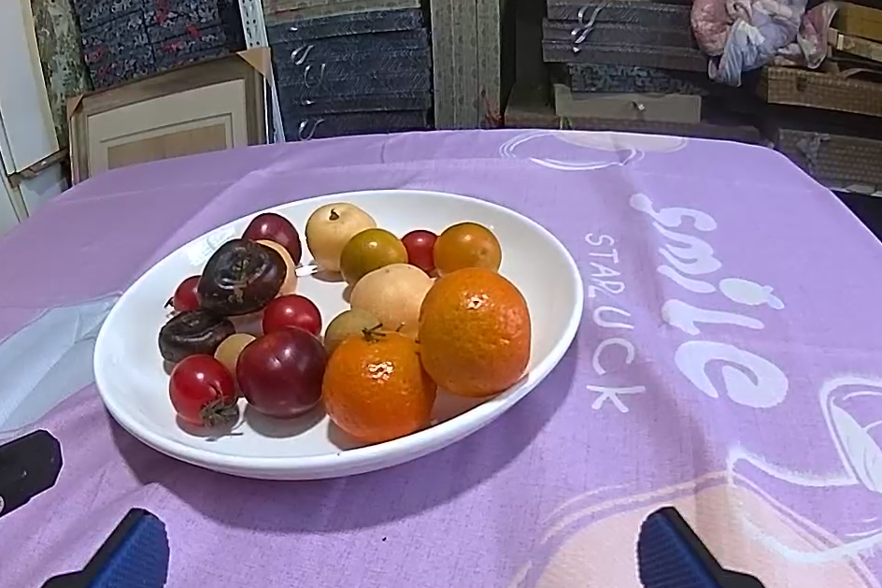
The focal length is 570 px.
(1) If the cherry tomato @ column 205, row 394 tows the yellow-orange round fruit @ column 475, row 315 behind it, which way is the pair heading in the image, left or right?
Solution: left
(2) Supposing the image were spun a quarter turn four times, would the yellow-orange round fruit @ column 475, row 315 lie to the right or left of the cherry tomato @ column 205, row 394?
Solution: right
